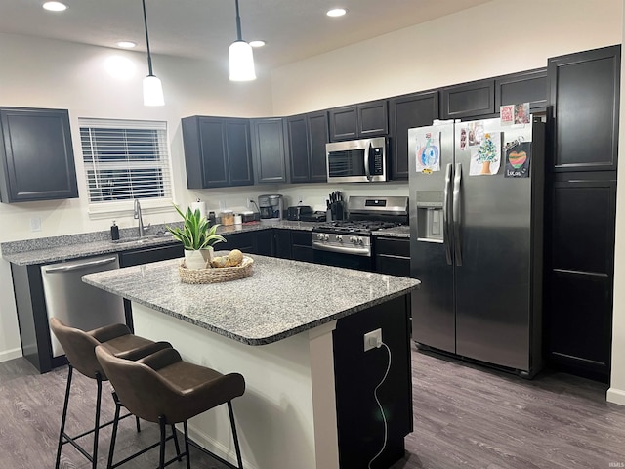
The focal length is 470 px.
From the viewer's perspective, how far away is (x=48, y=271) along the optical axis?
12.2 ft

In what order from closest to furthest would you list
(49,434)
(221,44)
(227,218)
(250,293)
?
(250,293), (49,434), (221,44), (227,218)

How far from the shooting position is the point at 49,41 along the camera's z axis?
418 cm

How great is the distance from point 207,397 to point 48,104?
3555 mm

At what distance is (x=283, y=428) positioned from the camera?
6.79 ft

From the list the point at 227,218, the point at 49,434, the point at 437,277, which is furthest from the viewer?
the point at 227,218

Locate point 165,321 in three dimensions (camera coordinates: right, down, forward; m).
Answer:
(-0.84, 0.50, 2.71)

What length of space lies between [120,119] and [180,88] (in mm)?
769

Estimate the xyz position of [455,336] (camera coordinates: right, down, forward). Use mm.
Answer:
(1066, 761, 3527)

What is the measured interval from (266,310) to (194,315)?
11.6 inches

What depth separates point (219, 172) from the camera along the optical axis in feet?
17.0

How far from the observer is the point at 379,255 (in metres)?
4.19

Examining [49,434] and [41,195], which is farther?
[41,195]

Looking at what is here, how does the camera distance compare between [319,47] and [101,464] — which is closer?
[101,464]

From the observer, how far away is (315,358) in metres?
1.88

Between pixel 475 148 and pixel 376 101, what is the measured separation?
1514mm

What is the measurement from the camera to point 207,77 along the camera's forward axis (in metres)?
5.34

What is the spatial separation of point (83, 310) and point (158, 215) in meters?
1.40

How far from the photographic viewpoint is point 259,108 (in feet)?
19.1

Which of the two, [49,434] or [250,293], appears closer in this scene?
[250,293]

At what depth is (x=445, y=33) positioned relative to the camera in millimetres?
4188

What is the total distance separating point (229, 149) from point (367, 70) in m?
1.71

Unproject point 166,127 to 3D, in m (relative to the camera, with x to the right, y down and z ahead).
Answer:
(-1.56, -1.14, 5.07)
